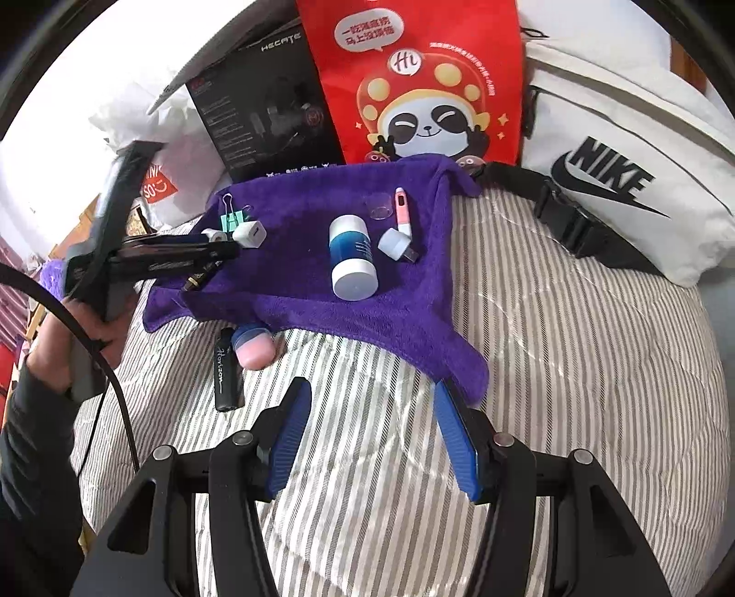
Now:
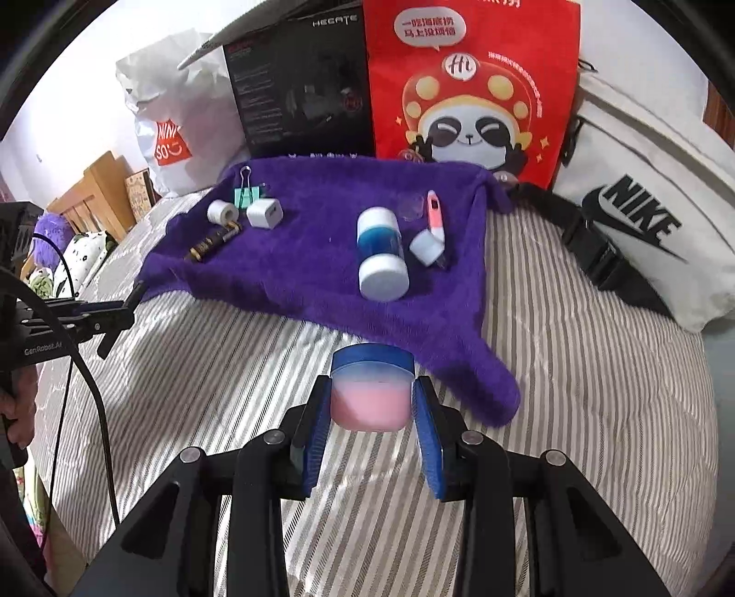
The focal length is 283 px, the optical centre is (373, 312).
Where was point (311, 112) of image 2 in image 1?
[278, 132]
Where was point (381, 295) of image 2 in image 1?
[354, 296]
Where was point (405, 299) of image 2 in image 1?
[378, 295]
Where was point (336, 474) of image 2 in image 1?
[329, 460]
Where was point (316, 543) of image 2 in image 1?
[316, 524]
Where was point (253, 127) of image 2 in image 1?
[229, 154]
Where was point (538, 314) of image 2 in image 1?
[511, 291]
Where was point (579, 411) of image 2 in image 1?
[559, 382]
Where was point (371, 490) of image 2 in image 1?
[360, 472]
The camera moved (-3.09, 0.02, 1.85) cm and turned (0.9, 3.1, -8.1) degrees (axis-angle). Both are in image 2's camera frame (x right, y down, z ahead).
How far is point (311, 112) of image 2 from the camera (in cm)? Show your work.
Match in image 1: (278, 132)
Lens distortion: too large to triangulate
Depth: about 30.0 cm
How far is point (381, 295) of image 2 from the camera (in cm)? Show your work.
Match in image 1: (354, 296)
Lens distortion: small
Corrected for the turn = (354, 296) rotated by (-0.9, -3.1, 8.1) degrees = (341, 297)
Disparity in x = 341 - 381 = -40 px
Pixels from centre = 341 - 373 = -32 px
Depth = (focal length * move right - pixels from centre * move ahead) / disparity = (283 * (-3.09) - (-32) * 1.85) / (-40) = (-874.47 - (-59.2)) / (-40) = -815.27 / (-40) = 20.4 cm
